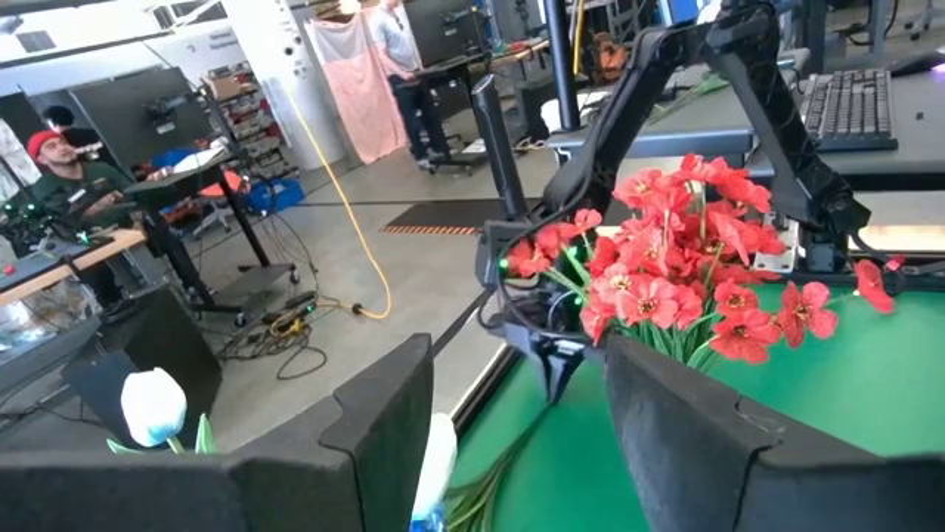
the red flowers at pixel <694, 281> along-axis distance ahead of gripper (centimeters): 18
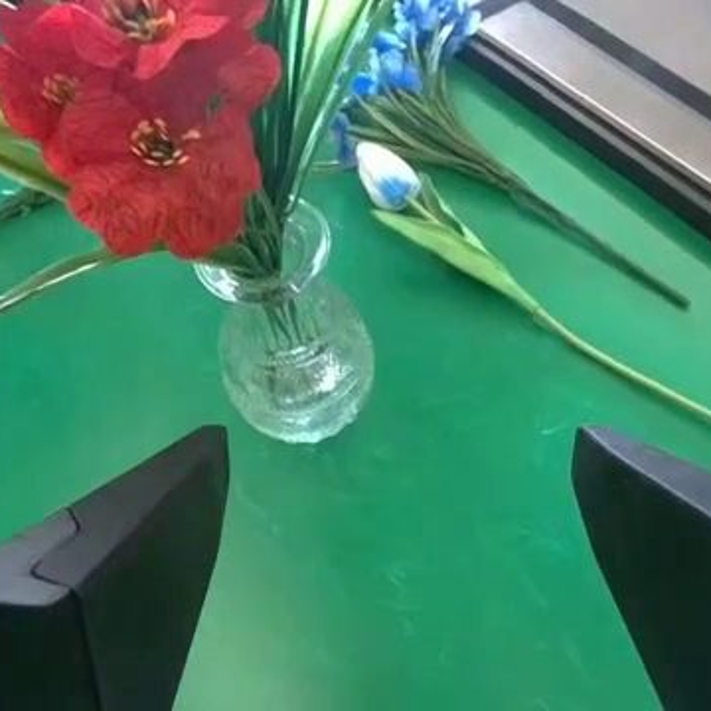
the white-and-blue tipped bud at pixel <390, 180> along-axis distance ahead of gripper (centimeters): 31
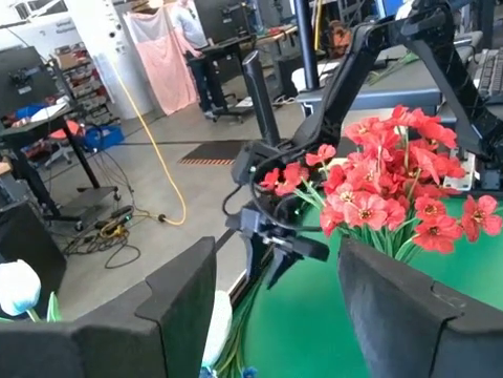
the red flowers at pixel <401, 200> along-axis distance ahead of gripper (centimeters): 19
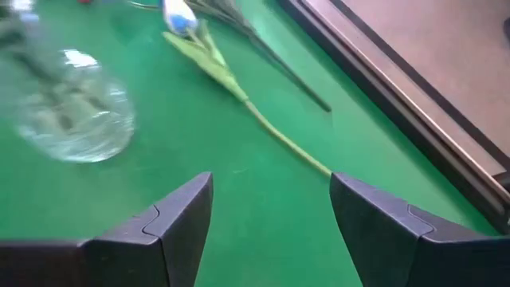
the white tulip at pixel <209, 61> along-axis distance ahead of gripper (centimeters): 18
